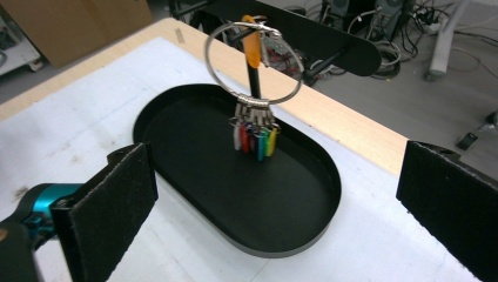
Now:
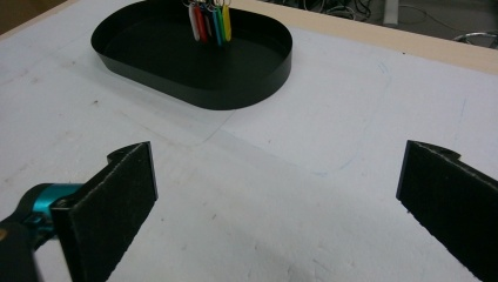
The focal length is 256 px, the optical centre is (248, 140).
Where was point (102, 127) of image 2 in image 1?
[133, 246]
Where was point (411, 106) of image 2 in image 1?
out of view
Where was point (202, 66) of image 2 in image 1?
[240, 183]
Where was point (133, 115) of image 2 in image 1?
[164, 237]
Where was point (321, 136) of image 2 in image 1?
out of view
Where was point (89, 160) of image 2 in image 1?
out of view
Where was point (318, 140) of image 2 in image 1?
out of view
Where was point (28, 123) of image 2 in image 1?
hidden
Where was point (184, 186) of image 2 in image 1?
out of view
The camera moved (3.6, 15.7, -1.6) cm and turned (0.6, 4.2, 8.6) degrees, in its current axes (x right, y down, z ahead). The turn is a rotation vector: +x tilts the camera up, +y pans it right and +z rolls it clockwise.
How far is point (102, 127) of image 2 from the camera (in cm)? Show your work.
Same point in image 1: (133, 246)
Lens distortion: small
Without the rotation = (133, 246) rotated by (-0.6, -4.2, -8.6) degrees = (127, 271)
Disparity in y = 271 − 127 = 144 px
Pixels from centre = 271 − 140 = 131 px
Depth = (focal length × move down − pixels from centre × move ahead) / disparity = (256 × 15.7 − 131 × (-1.6)) / 144 = (4019.2 − (-209.6)) / 144 = 4228.8 / 144 = 29.4 cm
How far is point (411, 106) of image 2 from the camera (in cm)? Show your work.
Same point in image 1: out of view, so can't triangulate
Depth by eye ≈ 25.6 cm
